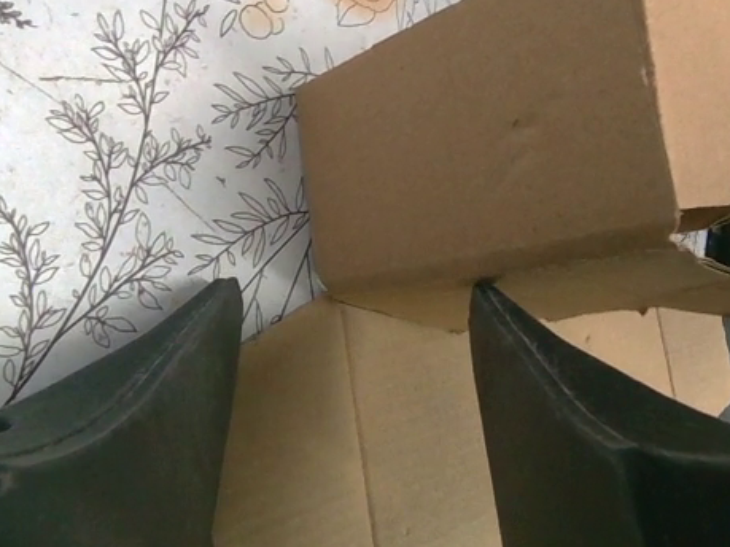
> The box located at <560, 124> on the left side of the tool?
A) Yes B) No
B
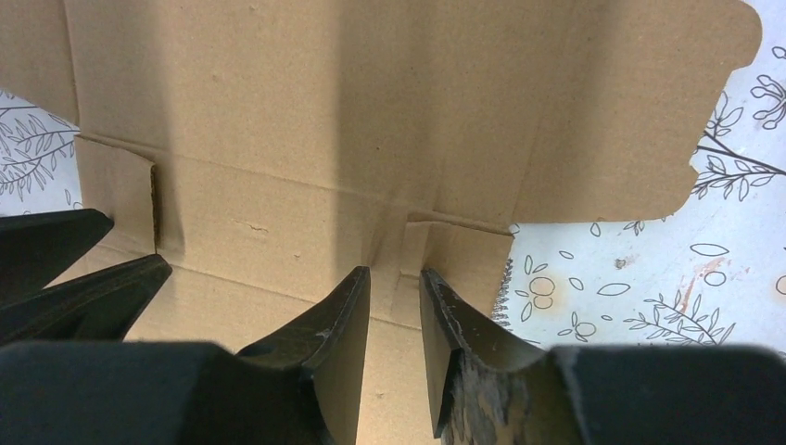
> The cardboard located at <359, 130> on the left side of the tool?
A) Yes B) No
A
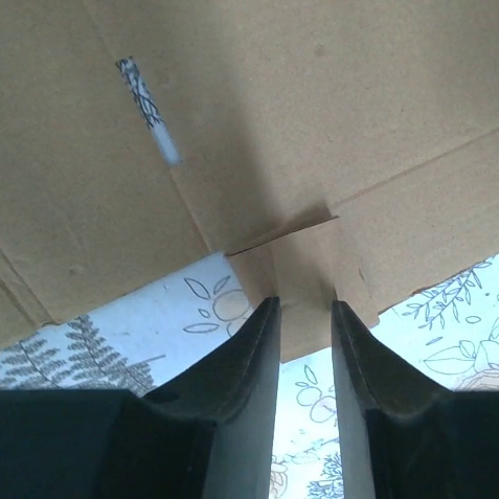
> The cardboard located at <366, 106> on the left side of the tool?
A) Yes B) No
B
